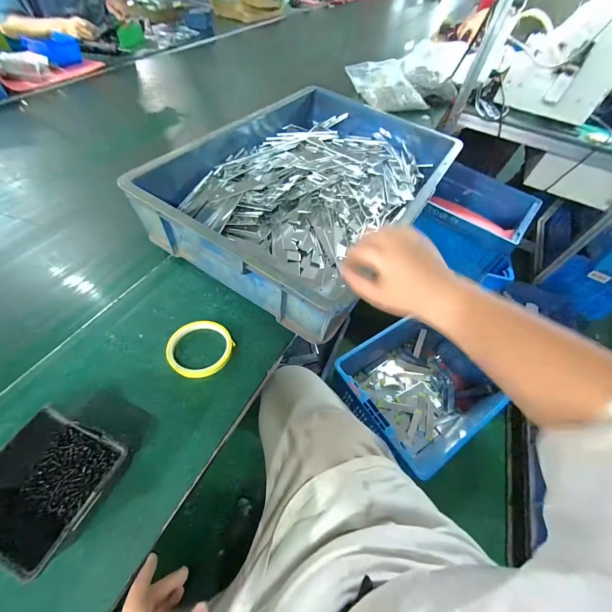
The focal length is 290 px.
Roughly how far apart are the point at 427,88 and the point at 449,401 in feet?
4.02

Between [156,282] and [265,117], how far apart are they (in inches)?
17.89

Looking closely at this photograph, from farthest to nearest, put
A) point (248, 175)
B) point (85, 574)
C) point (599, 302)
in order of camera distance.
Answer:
point (599, 302) > point (248, 175) > point (85, 574)

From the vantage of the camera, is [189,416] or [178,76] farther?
[178,76]

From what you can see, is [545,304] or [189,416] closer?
[189,416]

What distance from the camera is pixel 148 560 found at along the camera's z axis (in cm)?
30.4

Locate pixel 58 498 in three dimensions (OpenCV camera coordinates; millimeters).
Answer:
(-275, 214, 322)

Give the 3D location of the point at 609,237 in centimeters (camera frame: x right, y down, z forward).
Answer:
(134.2, -30.4, 128.1)

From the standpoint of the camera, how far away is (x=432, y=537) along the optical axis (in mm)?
391

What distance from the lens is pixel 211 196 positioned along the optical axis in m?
0.57

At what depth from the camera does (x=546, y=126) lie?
1.13 metres

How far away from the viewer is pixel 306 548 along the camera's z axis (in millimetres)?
388

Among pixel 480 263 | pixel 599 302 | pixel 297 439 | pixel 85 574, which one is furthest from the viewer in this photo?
pixel 599 302

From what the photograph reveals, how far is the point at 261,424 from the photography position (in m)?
0.64

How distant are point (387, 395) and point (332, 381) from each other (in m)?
0.27

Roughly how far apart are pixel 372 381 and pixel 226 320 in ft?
2.87

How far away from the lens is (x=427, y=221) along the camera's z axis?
1.13 m

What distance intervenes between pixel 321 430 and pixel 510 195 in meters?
1.29

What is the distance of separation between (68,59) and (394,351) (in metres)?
1.62

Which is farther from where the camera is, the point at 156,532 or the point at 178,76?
the point at 178,76

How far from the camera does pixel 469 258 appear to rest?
3.720 feet

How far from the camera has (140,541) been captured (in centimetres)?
32.0

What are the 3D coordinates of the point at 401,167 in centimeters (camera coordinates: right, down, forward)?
(22.6, -32.8, 68.5)
